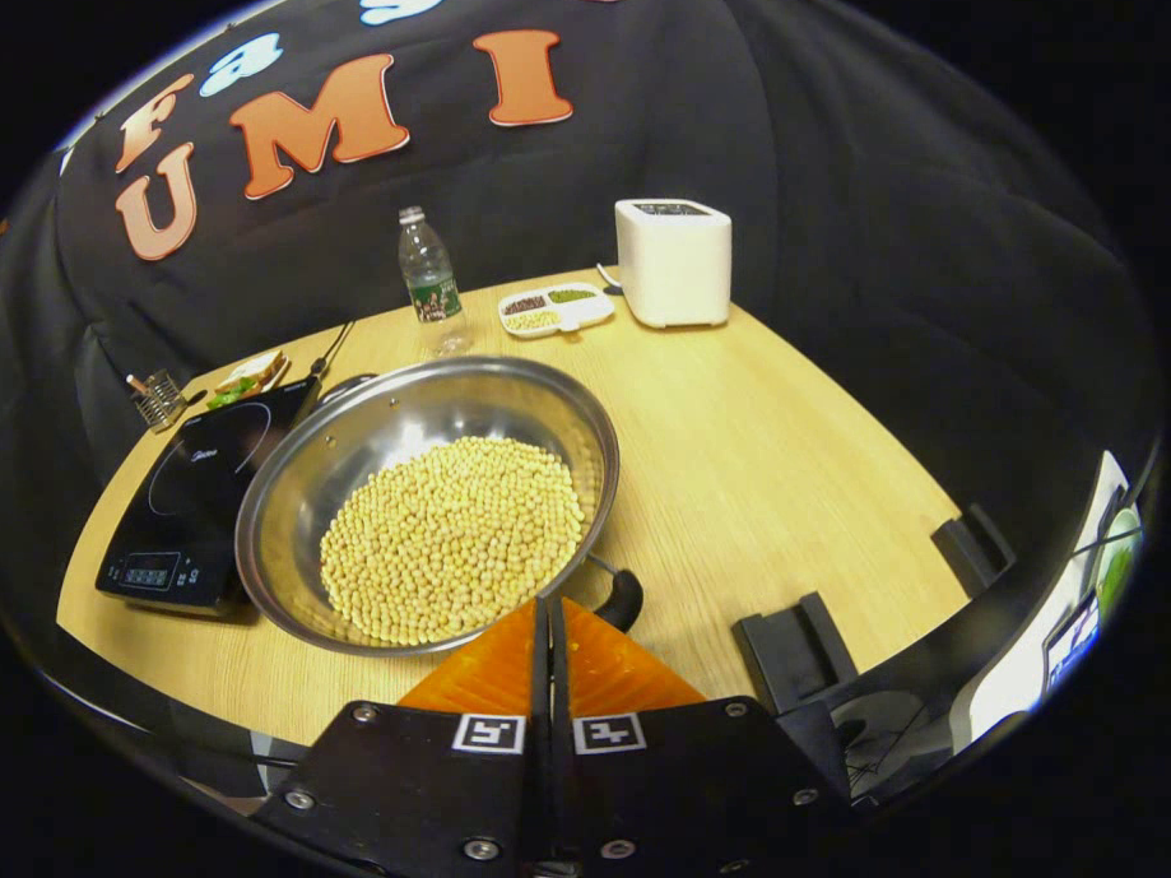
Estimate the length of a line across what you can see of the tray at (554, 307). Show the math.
True size: about 15.9 cm
Opposite edges: (499, 319), (611, 300)
Size in the image = sqrt((611 - 499)^2 + (319 - 300)^2) = 114 px
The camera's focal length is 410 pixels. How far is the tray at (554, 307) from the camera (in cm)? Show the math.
Depth = focal length * true size / size in the image = 410 * 15.9 / 114 = 57.2 cm
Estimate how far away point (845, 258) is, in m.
0.581
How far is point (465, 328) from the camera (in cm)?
51.8
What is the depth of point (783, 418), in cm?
32.1
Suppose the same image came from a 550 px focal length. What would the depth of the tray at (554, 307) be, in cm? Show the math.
Depth = focal length * true size / size in the image = 550 * 15.9 / 114 = 76.7 cm
